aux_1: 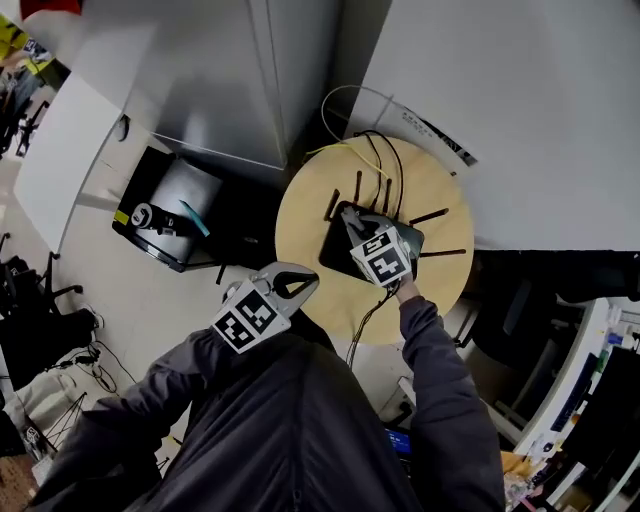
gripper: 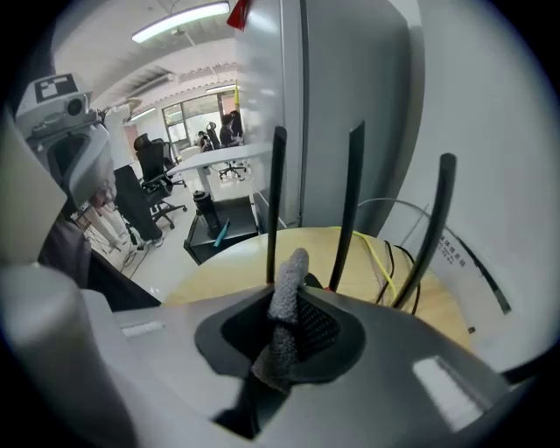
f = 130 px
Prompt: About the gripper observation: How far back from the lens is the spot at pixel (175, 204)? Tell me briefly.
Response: Approximately 196.9 cm.

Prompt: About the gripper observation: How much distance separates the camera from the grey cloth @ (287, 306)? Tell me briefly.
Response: It's roughly 8.2 cm from the lens.

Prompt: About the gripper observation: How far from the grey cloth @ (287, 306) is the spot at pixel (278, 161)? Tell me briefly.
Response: Looks like 10.5 cm.

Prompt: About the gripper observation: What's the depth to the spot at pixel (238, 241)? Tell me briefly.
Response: Looks like 64.1 cm.

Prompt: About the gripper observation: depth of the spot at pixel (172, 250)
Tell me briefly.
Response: It's about 122.2 cm away.

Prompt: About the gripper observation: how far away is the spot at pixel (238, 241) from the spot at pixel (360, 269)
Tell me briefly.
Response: I get 55.8 cm.

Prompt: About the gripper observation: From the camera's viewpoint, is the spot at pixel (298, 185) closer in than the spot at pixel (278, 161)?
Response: No.

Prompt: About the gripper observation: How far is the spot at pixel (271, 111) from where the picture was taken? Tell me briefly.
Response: Estimated at 23.8 cm.

